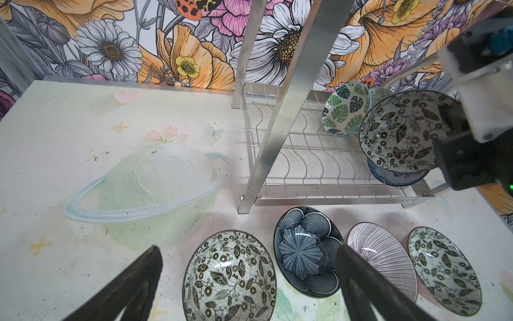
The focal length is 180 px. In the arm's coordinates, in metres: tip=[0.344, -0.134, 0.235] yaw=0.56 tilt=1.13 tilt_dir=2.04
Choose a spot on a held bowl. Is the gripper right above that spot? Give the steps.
Held bowl: pixel (399, 133)
Spot straight below the gripper: (220, 287)
Error right in the picture ≈ 0.268 m
Error up in the picture ≈ 0.188 m
Picture right, in the arm's axes = (cos(yaw), sin(yaw)) = (cos(0.56), sin(0.56)) = (0.847, 0.531)
Picture up, in the arm's axes = (-sin(yaw), cos(yaw)) = (-0.531, 0.847)
Move = error right × picture right + error up × picture up = 0.268 × (0.847, 0.531) + 0.188 × (-0.531, 0.847) = (0.127, 0.302) m
Target = tip + move = (0.344, -0.134) + (0.127, 0.302) = (0.471, 0.168) m
Distance to move = √(0.127² + 0.302²) = 0.328 m
Lined up (within 0.02 m)? 0.328 ≥ 0.02, so no
